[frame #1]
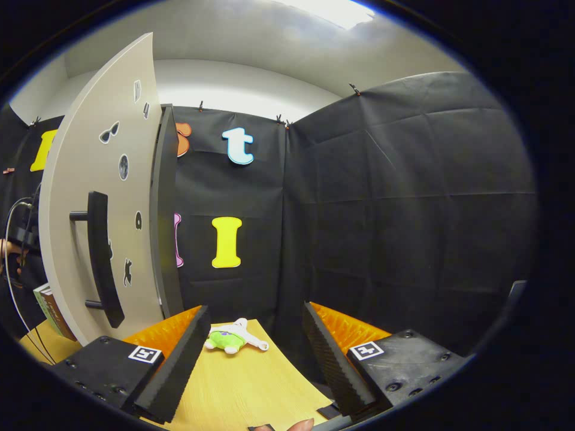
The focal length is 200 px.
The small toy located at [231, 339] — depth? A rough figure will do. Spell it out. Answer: five hundred twenty-eight millimetres
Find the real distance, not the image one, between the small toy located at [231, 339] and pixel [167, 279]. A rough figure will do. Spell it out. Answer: three hundred forty-four millimetres
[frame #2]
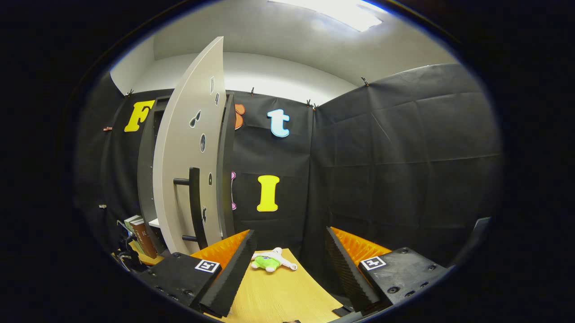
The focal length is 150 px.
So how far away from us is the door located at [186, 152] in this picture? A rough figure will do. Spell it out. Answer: one hundred ninety-eight millimetres
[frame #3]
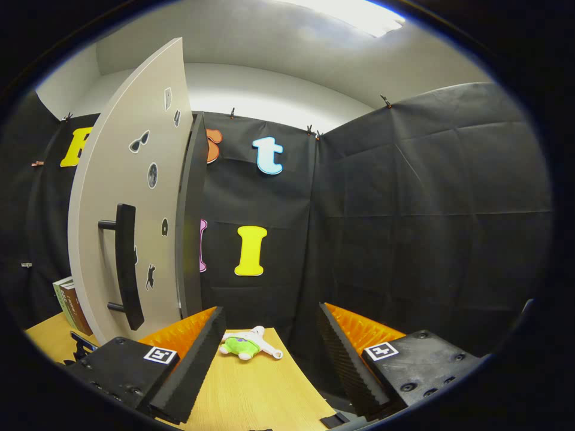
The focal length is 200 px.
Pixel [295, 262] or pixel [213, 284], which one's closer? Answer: pixel [213, 284]
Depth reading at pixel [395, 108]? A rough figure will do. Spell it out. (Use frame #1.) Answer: six hundred sixteen millimetres
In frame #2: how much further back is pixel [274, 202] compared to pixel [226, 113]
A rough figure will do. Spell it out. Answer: six hundred one millimetres
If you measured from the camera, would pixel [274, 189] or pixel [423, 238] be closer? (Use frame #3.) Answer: pixel [423, 238]
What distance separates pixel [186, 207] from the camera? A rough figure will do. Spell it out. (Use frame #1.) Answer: eight hundred eighty-nine millimetres
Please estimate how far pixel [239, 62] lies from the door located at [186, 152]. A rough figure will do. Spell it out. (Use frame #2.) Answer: one thousand five hundred ninety-two millimetres
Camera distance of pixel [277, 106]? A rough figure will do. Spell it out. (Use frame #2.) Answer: one thousand one hundred seventy-nine millimetres
